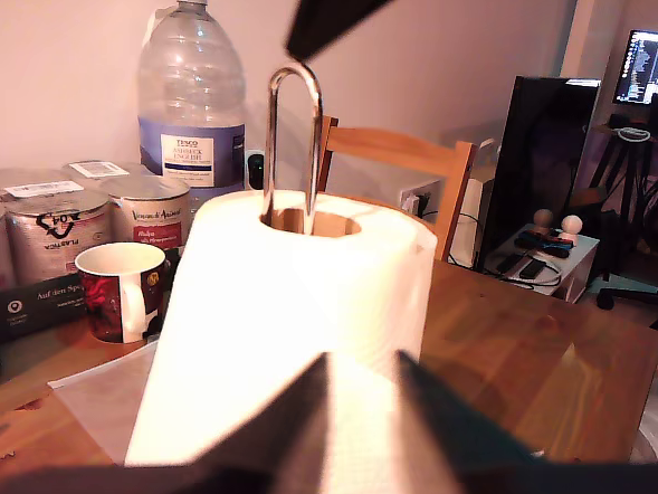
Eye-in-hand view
Query: Is the spot at (425, 25) nearer the camera than the metallic stand at (272, 139), or is it the reverse? Reply in plain English.
Result: That's the metallic stand at (272, 139).
Query: Is the spot at (608, 135) nearer the camera than the spot at (468, 222), or is it the reverse? Reply in plain English.
Result: That's the spot at (468, 222).
Query: Is the spot at (279, 252) nearer the camera than the spot at (10, 211), or is it the reverse? Reply in plain English.
Result: That's the spot at (279, 252).
Query: Is the spot at (384, 374) nearer the camera than the spot at (601, 482), or is it the reverse? Reply in plain English.
Result: That's the spot at (601, 482).
Query: How far would I have to move to get from the metallic stand at (272, 139) to the spot at (608, 135) in a straight line? Reply in plain English.
Result: Best guess: 2.485 m.
